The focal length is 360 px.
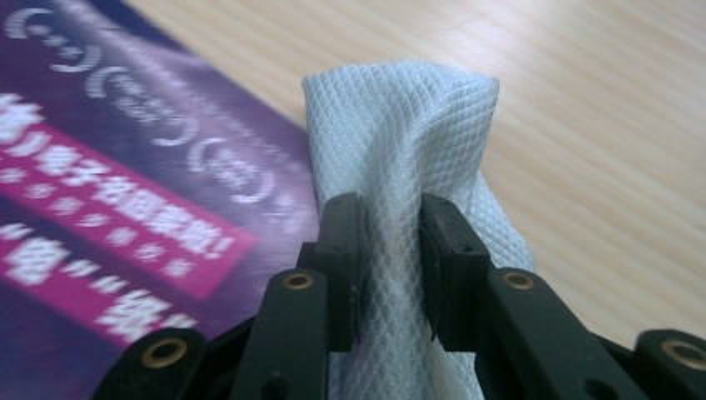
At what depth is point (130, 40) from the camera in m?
0.145

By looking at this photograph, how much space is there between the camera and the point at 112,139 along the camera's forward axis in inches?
5.01

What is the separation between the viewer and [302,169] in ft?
0.435

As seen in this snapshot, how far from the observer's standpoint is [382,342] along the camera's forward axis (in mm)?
82

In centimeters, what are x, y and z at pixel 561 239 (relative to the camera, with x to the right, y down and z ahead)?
(8.0, 1.4, 13.7)

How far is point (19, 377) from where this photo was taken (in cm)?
9.7

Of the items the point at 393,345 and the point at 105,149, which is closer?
the point at 393,345

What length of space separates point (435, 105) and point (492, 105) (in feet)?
0.070

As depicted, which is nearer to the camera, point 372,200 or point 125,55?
point 372,200

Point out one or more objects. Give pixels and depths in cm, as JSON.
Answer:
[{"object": "purple cover", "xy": [107, 207], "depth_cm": 11.7}, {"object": "folded white wipe", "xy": [400, 150], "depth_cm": 9.4}]

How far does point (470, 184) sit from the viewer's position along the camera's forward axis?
0.378 ft

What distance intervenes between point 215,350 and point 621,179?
0.169 m

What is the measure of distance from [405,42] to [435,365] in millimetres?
138

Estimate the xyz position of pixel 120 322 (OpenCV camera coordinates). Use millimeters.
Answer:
(-68, 36, 105)

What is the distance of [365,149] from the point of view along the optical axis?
10.2 cm

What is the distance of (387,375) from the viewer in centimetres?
8.0

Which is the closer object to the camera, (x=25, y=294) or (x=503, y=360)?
(x=503, y=360)

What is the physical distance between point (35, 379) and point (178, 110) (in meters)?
0.093
